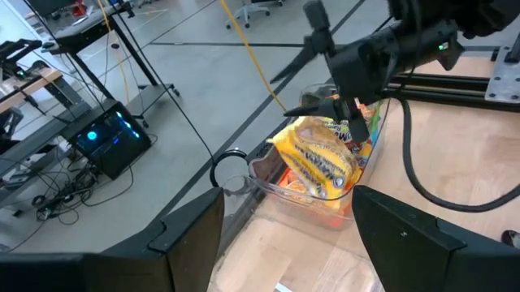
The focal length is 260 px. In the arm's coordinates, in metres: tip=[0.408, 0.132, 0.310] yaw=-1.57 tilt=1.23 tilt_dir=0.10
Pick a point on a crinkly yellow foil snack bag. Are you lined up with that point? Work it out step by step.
Crinkly yellow foil snack bag: pixel (319, 161)
Going straight down, the gripper lands: below the picture
Error right in the picture ≈ 0.023 m
Error up in the picture ≈ 0.219 m
Picture right, in the arm's axes = (cos(yaw), sin(yaw)) = (cos(-1.57), sin(-1.57)) = (0.001, -1.000)
Picture up, in the arm's axes = (-sin(yaw), cos(yaw)) = (1.000, 0.001)
Move = error right · picture right + error up · picture up = 0.023 · (0.001, -1.000) + 0.219 · (1.000, 0.001) = (0.219, -0.023) m
Target = tip + move = (0.408, 0.132) + (0.219, -0.023) = (0.627, 0.109) m
Length of the move = √(0.219² + (-0.023)²) = 0.220 m
Lined up (within 0.02 m)? 0.220 ≥ 0.02, so no
